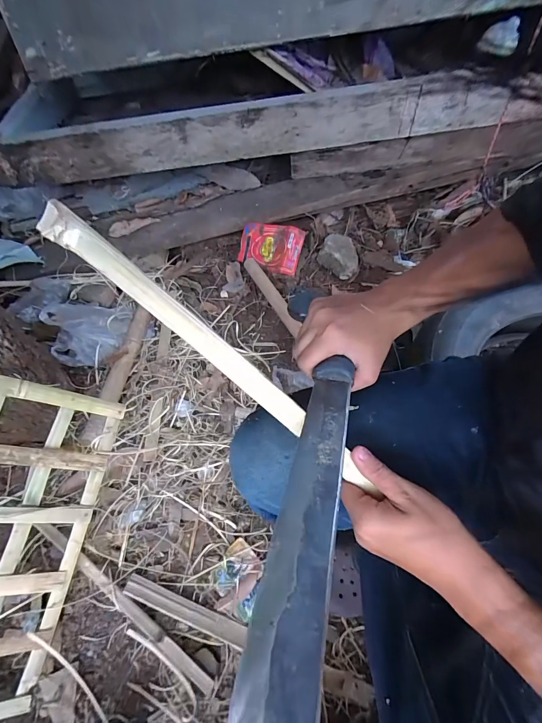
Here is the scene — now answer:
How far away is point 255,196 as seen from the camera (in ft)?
3.341

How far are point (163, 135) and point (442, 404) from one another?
0.852 m

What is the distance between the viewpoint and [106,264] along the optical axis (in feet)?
0.886

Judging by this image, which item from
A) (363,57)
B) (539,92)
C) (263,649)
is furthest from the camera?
(363,57)

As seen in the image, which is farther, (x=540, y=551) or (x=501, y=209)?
(x=501, y=209)

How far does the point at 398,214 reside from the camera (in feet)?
3.612

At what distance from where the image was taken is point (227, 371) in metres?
0.288

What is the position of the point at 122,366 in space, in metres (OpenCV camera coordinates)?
(-0.369, 0.012, 0.850)

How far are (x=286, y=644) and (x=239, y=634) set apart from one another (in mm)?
531

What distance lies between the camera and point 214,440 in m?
0.785

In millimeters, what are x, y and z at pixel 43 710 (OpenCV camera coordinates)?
(-379, 580, 568)

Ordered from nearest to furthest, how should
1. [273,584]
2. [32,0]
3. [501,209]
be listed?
1. [273,584]
2. [501,209]
3. [32,0]

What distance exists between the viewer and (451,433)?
1.235 ft

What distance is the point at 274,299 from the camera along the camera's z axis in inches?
38.85

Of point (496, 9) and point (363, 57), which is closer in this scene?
point (496, 9)

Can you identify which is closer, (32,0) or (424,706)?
(424,706)

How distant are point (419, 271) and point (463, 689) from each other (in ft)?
1.346

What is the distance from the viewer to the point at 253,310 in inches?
38.68

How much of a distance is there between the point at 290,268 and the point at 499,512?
823 millimetres

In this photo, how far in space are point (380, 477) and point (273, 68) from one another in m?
1.013

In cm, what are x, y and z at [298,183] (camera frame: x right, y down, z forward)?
(8.3, -54.0, 103.5)

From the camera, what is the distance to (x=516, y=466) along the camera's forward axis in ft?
1.037

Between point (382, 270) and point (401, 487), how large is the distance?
861 millimetres
